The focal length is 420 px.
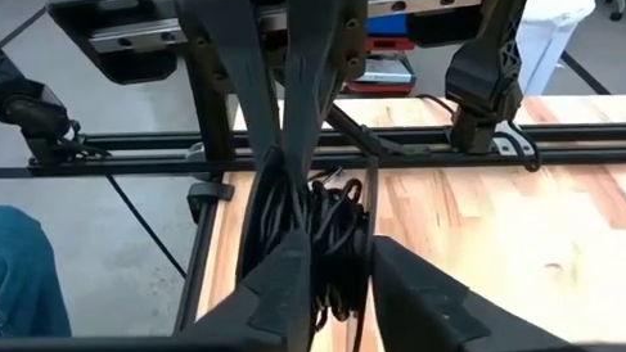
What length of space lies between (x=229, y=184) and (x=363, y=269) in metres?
0.480

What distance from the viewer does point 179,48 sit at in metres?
0.181

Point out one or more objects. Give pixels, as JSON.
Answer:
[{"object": "loose strand", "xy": [357, 319]}]

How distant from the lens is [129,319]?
4.067 ft

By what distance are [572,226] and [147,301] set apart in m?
1.188

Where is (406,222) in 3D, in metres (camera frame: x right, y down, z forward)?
(0.118, 0.059, 0.526)

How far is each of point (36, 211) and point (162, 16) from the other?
174.6 centimetres

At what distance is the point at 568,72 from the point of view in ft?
7.972

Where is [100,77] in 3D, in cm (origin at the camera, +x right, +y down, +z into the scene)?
(-122.1, -56.5, 235.2)

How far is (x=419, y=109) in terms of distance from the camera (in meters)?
0.709

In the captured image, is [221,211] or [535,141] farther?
[535,141]

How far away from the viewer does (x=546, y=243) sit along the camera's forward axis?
0.501 metres

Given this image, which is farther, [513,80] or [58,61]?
[58,61]

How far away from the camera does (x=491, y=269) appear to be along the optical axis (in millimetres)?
475

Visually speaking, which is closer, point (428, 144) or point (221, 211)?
point (221, 211)

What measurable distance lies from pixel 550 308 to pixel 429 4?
0.396m

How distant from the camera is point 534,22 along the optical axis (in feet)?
4.981

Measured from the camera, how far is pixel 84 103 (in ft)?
7.084
